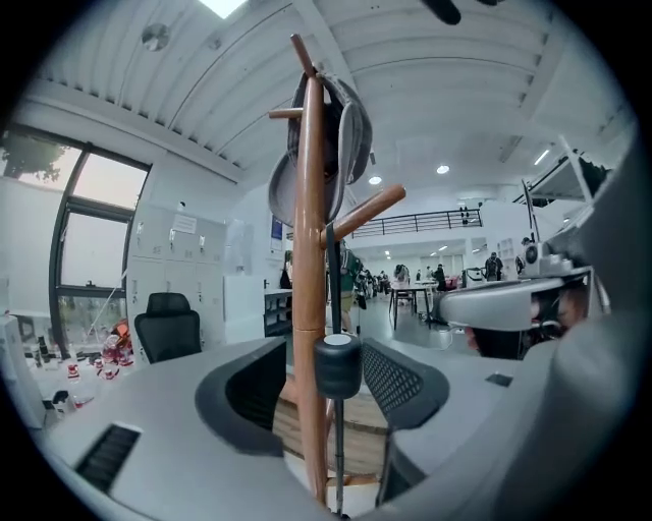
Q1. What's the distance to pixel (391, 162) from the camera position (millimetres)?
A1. The distance from the camera to pixel (391, 162) is 4531 mm.

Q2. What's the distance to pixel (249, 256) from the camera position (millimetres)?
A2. The distance from the camera to pixel (249, 256) is 1891 mm.

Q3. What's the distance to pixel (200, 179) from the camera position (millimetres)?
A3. The distance from the camera to pixel (200, 179) is 1542 mm.

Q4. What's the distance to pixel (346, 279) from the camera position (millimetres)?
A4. The distance from the camera to pixel (346, 279) is 2289 mm.

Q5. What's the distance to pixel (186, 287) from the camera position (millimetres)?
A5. The distance from the camera to pixel (186, 287) is 1095 mm.

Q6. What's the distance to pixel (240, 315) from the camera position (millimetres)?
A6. The distance from the camera to pixel (240, 315) is 1577 mm.

